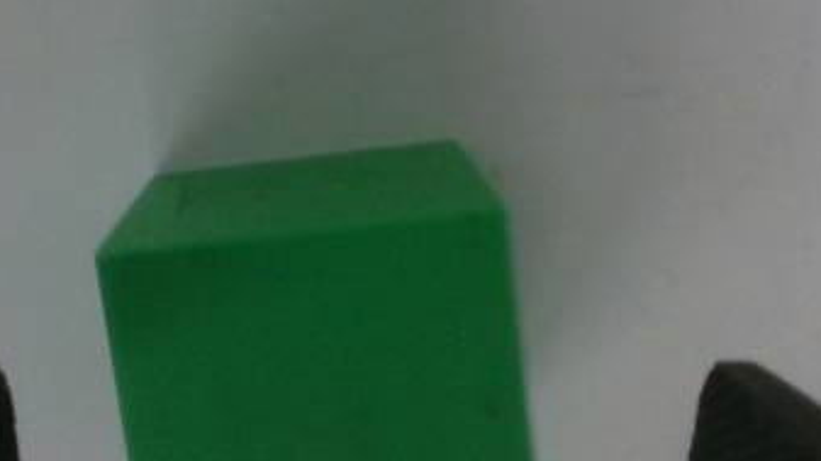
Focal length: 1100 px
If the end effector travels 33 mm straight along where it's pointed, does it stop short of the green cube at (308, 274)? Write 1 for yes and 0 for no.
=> 0
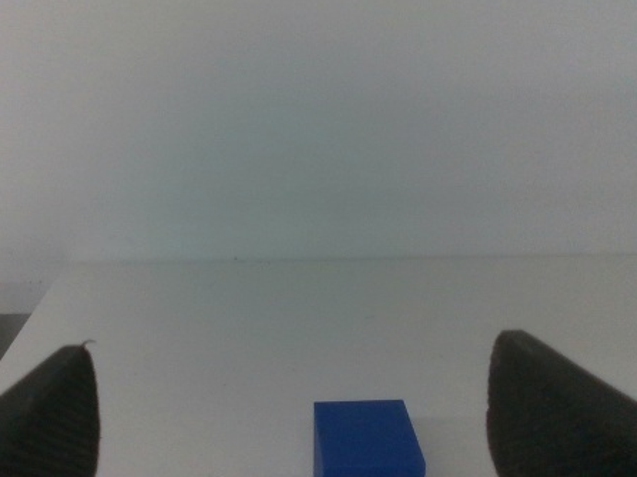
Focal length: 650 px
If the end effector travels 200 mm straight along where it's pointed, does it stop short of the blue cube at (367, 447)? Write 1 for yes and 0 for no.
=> 0
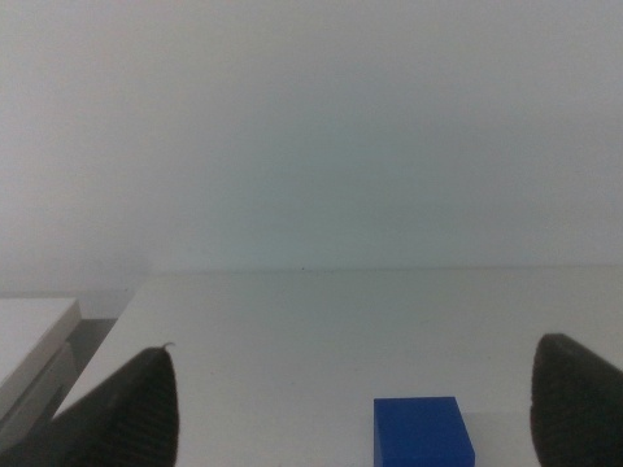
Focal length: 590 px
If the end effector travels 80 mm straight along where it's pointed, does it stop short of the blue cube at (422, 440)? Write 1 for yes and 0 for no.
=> 1
